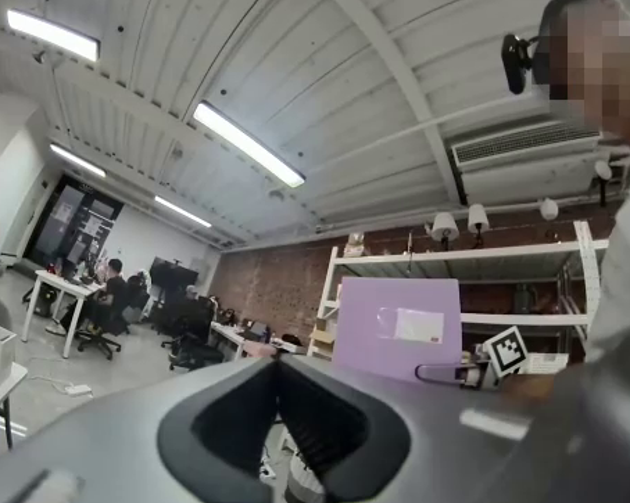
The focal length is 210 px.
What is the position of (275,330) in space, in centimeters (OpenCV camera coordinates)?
(-58.8, 124.4, 309.5)

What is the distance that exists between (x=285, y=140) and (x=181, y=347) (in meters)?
3.045

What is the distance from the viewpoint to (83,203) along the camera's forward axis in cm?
300.2

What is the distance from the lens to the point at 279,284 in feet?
11.615

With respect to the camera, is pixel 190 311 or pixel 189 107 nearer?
pixel 189 107

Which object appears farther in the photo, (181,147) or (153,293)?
(153,293)

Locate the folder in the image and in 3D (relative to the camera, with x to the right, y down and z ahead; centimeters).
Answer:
(396, 327), at (15.5, 14.0, 37.8)

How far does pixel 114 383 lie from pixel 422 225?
3.800 meters

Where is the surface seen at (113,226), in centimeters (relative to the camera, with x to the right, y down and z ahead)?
(-474.3, -63.8, 352.4)

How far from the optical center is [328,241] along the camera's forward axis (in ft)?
10.806

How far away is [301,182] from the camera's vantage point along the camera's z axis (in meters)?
2.074

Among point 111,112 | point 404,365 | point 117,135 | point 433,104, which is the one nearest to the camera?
point 404,365

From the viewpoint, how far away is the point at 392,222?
2.591 metres

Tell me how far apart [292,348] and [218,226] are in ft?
10.461

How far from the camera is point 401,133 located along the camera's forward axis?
1.523 m

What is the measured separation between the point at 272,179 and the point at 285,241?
1352 millimetres

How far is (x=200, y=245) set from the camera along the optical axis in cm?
517.4

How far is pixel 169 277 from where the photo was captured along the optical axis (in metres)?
4.480
